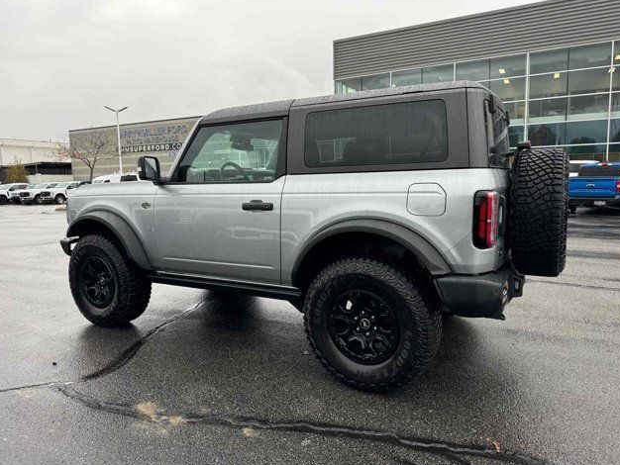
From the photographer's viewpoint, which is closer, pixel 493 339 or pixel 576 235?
pixel 493 339

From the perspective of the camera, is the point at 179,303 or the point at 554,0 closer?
the point at 179,303

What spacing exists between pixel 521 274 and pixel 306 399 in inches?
70.1

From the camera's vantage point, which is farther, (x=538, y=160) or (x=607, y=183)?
(x=607, y=183)

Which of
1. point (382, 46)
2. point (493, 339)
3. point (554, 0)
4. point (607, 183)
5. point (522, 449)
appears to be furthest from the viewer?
point (382, 46)

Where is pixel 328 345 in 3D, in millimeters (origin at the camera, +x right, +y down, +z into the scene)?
(128, 792, 3172)

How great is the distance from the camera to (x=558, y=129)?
22.1 m

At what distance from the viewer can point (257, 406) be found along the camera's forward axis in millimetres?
2910

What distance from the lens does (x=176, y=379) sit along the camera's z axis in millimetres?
3315

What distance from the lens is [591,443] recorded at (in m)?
2.45

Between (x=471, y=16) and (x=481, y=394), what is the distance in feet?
83.3

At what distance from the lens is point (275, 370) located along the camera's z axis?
3.45m

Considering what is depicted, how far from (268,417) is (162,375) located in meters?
1.04

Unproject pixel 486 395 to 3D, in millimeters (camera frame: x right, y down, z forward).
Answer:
(1176, 1084, 3023)

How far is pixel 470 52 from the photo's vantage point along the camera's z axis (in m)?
24.1

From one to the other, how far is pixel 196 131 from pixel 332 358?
2249 mm

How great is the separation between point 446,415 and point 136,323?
3.21 meters

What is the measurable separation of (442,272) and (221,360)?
6.24ft

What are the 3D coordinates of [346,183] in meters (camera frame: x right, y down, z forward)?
(0.25, -0.34, 3.13)

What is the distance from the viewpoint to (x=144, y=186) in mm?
4199

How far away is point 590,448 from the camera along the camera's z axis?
7.91 ft

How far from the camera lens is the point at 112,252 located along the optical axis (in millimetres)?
4258

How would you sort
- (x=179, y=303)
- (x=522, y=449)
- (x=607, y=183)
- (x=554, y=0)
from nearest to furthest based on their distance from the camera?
1. (x=522, y=449)
2. (x=179, y=303)
3. (x=607, y=183)
4. (x=554, y=0)
